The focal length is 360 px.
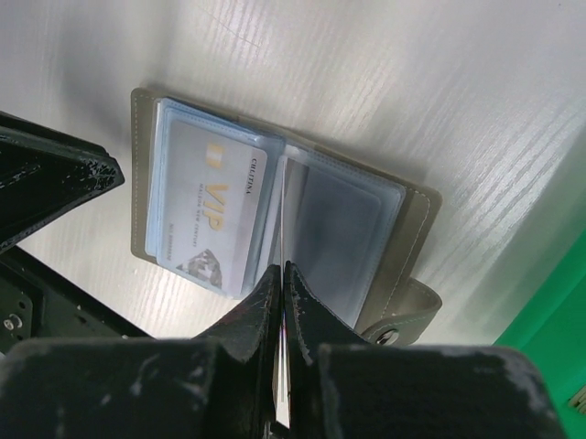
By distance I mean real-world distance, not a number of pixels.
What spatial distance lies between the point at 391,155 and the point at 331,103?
34mm

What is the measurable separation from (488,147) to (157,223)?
16.8cm

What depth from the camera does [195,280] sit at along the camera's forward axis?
0.204 metres

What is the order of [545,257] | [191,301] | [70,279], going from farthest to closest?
1. [70,279]
2. [191,301]
3. [545,257]

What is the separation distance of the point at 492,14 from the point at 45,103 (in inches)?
9.20

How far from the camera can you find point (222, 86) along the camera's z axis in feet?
0.558

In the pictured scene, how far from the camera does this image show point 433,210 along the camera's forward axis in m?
0.159

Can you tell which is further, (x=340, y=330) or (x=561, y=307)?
(x=561, y=307)

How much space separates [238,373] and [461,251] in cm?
14.6

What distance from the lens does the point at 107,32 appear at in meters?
0.180

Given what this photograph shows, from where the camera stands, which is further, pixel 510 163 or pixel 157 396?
pixel 510 163

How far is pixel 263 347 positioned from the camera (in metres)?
0.070

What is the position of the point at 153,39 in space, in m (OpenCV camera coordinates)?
(-0.068, -0.089, 0.173)

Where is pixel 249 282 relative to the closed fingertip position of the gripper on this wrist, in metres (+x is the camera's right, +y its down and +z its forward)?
(-0.020, 0.012, 0.046)

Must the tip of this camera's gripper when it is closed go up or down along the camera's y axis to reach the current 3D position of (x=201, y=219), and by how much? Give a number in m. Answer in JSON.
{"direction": "up", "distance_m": 0.022}

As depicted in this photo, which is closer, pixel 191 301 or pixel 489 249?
pixel 489 249

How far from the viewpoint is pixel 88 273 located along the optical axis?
25.3 centimetres

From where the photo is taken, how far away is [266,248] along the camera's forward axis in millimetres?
181

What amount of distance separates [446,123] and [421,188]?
0.095 ft

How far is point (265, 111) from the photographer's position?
0.168 m

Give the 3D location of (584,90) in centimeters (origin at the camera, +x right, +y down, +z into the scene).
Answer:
(10.4, -4.7, 12.6)

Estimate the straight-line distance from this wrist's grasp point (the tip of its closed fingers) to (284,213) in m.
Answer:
0.034

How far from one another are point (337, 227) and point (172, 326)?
0.480ft

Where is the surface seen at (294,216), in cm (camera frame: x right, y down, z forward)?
(0.1, -0.3, 17.2)

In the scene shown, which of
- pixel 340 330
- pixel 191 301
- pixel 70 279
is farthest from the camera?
pixel 70 279

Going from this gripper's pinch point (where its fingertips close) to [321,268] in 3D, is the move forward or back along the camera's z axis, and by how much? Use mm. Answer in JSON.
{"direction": "forward", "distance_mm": 27}

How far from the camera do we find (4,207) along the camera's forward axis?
0.147 meters
